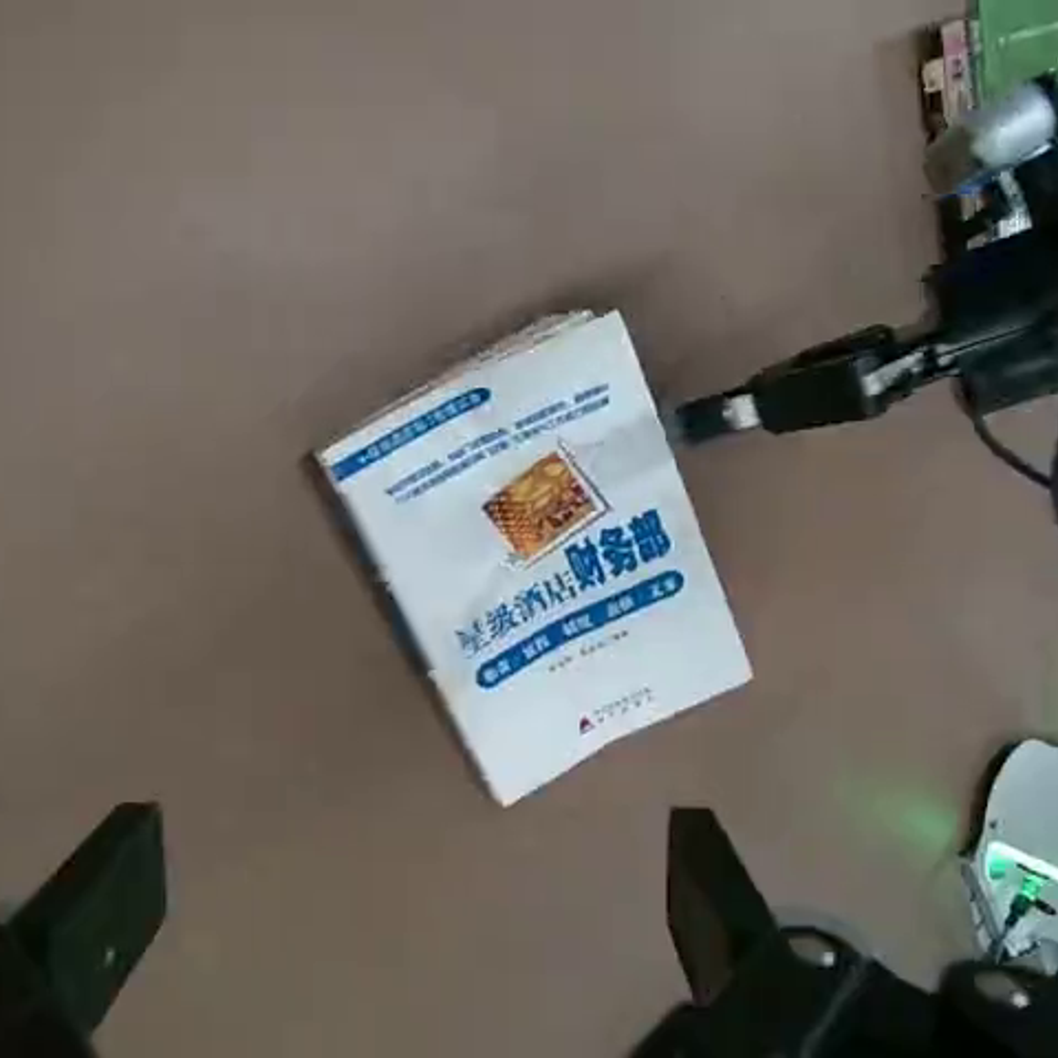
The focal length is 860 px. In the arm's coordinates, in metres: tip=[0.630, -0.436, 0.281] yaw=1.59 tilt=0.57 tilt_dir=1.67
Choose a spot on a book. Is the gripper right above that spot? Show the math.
Book: at (514, 497)
Going straight down, the gripper lands at: (127, 608)
Error right in the picture ~ 0.190 m
Error up in the picture ~ 0.048 m
Picture right, in the arm's axes = (cos(yaw), sin(yaw)) = (cos(1.59), sin(1.59)) = (-0.019, 1.000)
Picture up, in the arm's axes = (-sin(yaw), cos(yaw)) = (-1.000, -0.019)
Move = error right * picture right + error up * picture up = 0.190 * (-0.019, 1.000) + 0.048 * (-1.000, -0.019) = (-0.052, 0.189) m
Goal = tip + move = (0.630, -0.436) + (-0.052, 0.189) = (0.578, -0.247) m
Length of the move = sqrt((-0.052)**2 + 0.189**2) = 0.196 m
Lined up (within 0.02 m)? 0.196 >= 0.02, so no
